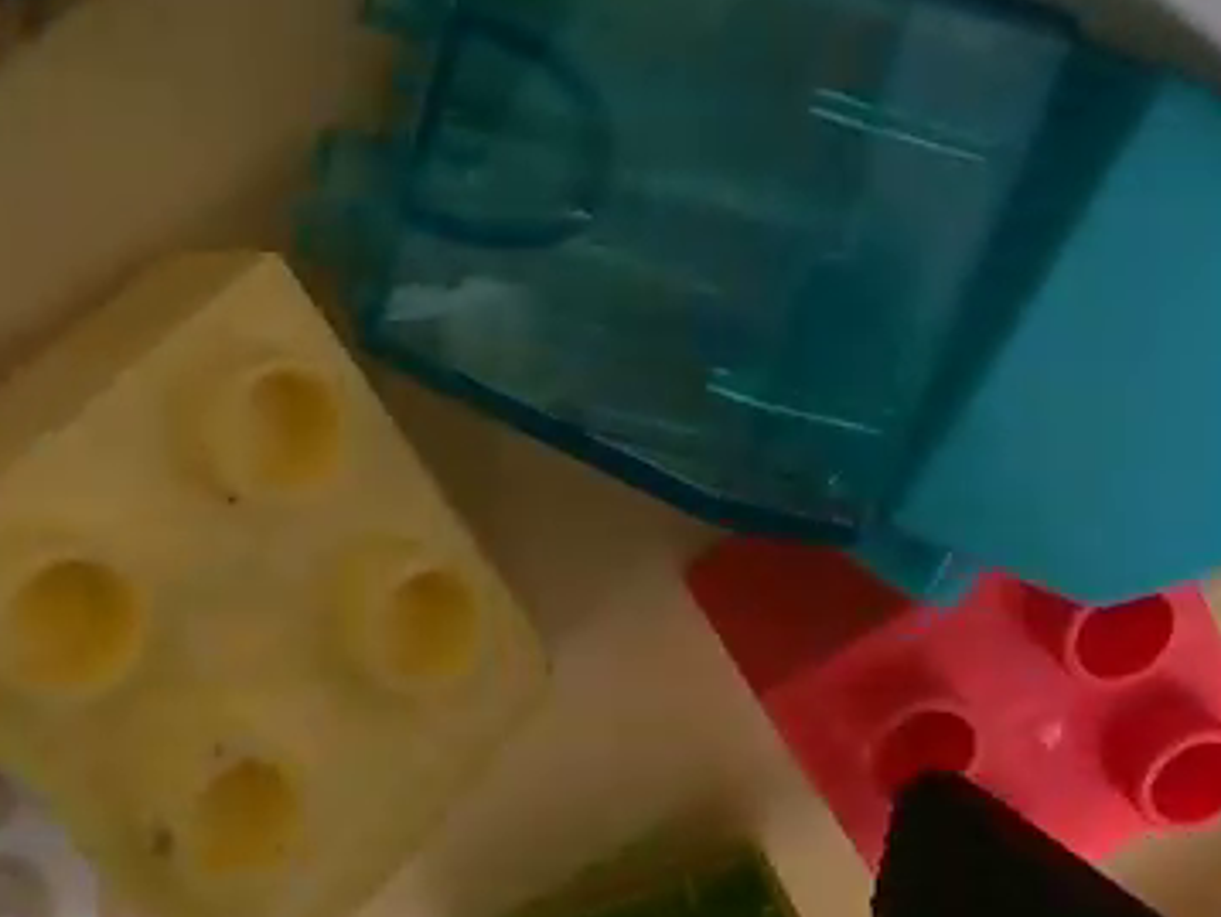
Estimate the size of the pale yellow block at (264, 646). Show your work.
Physical size ≈ 4.4 cm
Edges: (13, 380), (434, 826)
Size in the image = √((434 − 13)² + (826 − 380)²) = 613 px
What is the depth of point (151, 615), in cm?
8.6
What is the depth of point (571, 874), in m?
0.125
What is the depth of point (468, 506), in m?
0.110
